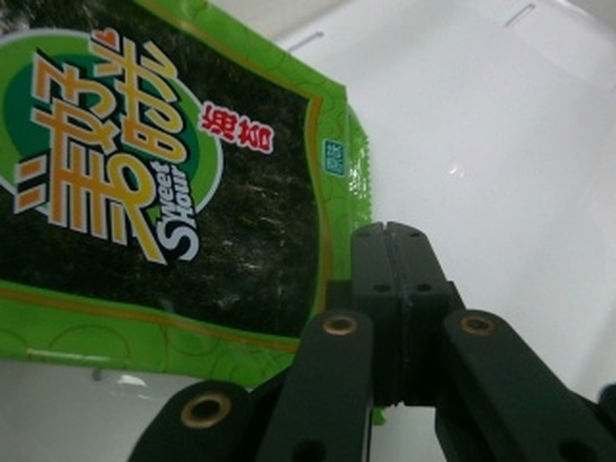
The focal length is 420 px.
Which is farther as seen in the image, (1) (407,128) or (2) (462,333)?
(1) (407,128)

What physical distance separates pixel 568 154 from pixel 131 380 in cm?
18.6

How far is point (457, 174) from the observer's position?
0.16 meters

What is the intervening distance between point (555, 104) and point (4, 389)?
9.06 inches

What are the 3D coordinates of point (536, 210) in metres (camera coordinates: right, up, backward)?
(0.091, 0.008, -0.158)

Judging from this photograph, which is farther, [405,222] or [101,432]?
[405,222]

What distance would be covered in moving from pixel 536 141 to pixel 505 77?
0.04 m

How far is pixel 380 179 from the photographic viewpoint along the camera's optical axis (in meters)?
0.16

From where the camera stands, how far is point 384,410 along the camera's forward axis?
107 millimetres

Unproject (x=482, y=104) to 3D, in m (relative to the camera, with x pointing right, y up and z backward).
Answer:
(0.078, 0.057, -0.181)

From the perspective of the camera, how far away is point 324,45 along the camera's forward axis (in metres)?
0.19

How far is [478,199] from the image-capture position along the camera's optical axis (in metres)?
0.16

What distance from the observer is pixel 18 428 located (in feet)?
0.36

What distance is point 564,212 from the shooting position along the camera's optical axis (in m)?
0.16

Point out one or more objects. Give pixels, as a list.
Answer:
- packet [129,174]

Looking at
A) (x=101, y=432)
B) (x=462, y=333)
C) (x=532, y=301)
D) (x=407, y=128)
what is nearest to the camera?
(x=462, y=333)

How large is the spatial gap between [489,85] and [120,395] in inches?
7.45

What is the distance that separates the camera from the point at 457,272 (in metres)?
0.14
